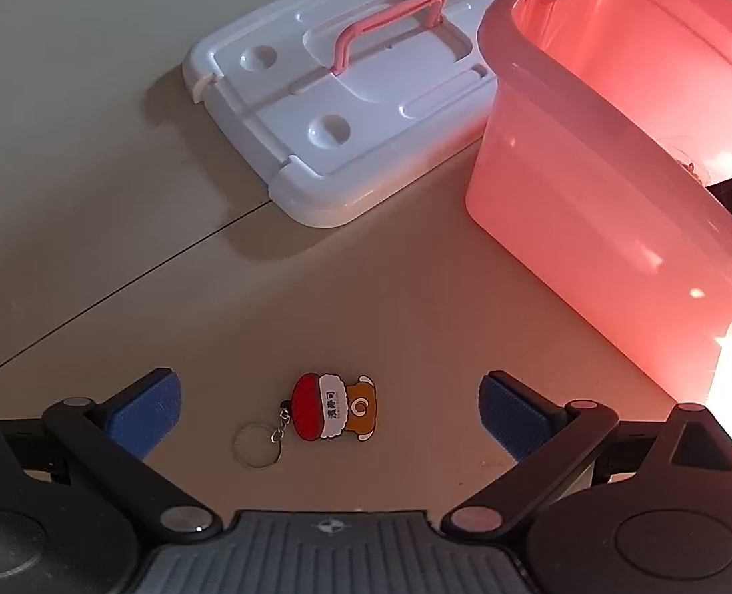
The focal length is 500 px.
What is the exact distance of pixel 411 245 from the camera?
1.004ft

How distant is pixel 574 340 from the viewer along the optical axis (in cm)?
29.3

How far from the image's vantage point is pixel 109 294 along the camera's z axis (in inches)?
11.17

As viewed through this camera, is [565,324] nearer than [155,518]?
No

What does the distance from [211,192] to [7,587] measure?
0.970ft

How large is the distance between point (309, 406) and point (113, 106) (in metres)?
0.27

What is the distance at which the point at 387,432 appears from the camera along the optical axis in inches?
10.68

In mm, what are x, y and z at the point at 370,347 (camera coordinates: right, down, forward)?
(3, 29, 285)

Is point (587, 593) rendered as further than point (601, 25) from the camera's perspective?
No

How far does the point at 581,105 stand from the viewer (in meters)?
0.16

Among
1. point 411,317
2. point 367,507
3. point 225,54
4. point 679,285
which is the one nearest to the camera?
point 679,285

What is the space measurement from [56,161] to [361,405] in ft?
0.93

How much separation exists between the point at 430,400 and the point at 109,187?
0.26 meters

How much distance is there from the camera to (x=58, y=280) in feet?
0.93

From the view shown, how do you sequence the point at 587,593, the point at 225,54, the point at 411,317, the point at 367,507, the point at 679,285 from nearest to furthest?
1. the point at 587,593
2. the point at 679,285
3. the point at 367,507
4. the point at 411,317
5. the point at 225,54

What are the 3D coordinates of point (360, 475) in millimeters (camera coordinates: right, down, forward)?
(-2, 99, 263)

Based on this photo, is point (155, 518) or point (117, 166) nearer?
point (155, 518)

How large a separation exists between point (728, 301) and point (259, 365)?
24.4 centimetres

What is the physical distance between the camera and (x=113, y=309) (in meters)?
0.28

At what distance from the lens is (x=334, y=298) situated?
0.29 m

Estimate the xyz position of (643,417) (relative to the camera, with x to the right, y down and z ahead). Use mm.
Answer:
(181, 81, 280)

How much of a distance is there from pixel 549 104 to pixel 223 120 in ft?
0.77

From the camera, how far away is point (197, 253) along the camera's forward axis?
0.30 metres
